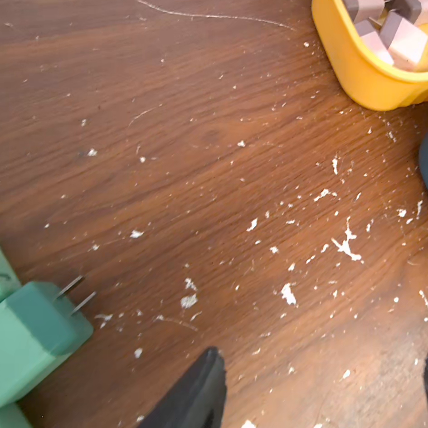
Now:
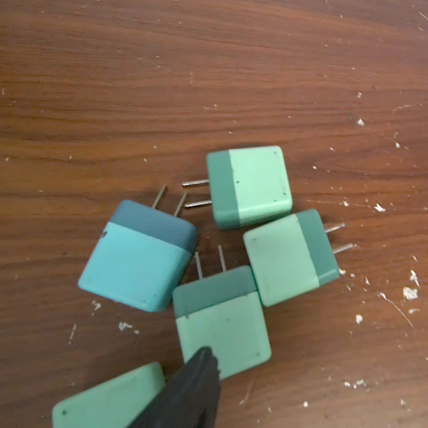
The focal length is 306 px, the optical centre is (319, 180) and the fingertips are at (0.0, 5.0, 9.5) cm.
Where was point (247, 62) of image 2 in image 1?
out of view
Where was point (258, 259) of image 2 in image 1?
out of view
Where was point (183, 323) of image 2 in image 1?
out of view
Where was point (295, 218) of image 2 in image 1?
[4, 305]
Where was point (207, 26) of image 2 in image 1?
out of view
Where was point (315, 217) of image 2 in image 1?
[32, 291]
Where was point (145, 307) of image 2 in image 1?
out of view
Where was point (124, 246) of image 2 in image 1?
out of view
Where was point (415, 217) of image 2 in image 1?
[179, 224]
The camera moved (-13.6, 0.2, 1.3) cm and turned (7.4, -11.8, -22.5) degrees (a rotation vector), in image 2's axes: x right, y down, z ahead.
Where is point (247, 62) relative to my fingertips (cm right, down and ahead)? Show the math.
Match in image 1: out of view, so can't triangulate
Estimated depth: about 24.0 cm
Right of the camera: about -5.7 cm
Down from the camera: about -8.6 cm
From the fingertips = (right, down, depth) - fingertips = (-5.7, -8.6, 24.0) - (0.0, 5.0, 9.5) = (-5.7, -13.6, 14.5) cm
Would closing now pinch that exact spot? no
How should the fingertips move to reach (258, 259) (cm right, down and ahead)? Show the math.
Match in image 1: out of view, so can't triangulate
Estimated depth: about 16.7 cm
Right of the camera: about -3.3 cm
Down from the camera: about 4.0 cm
From the fingertips = (right, down, depth) - fingertips = (-3.3, 4.0, 16.7) - (0.0, 5.0, 9.5) = (-3.3, -1.0, 7.2) cm
Would closing now pinch that exact spot? no
